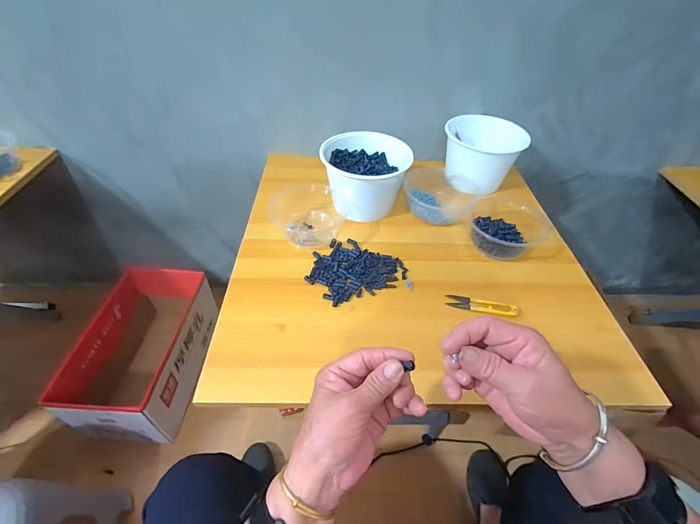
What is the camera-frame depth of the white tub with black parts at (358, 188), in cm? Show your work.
Opposite edges: (319, 158), (413, 158)
Actual size across the line of sight ≈ 17.8 cm
Size in pixels = 413 - 319 = 94 px
Focal length ≈ 350 px
Depth = focal length × actual size / size in pixels = 350 × 17.8 / 94 = 66.3 cm
